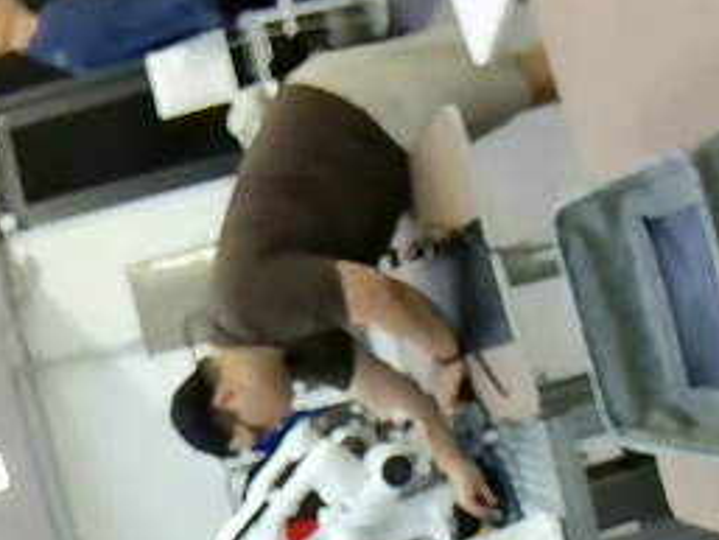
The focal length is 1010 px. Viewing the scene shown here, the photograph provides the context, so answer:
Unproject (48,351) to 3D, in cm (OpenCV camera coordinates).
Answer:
(-182.9, 44.6, 586.0)

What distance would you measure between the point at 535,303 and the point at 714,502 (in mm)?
1017

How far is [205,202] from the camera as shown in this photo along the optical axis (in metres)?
6.149

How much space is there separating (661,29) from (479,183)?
116.2cm

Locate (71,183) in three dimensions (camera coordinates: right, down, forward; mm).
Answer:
(-1731, -551, 6047)

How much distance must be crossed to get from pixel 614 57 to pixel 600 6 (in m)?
0.048

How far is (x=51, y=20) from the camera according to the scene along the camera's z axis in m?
3.159

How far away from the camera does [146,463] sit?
582.0cm

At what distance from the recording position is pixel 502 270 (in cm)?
191.9

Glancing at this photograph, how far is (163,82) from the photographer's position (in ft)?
17.658

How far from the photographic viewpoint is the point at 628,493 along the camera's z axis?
6.555ft

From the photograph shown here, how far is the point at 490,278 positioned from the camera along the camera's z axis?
1.949 metres

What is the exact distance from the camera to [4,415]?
5.256 metres

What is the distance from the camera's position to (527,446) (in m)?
2.027

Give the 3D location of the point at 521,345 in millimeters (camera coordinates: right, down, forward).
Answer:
(297, 136, 1866)

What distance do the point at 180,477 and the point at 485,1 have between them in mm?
4712
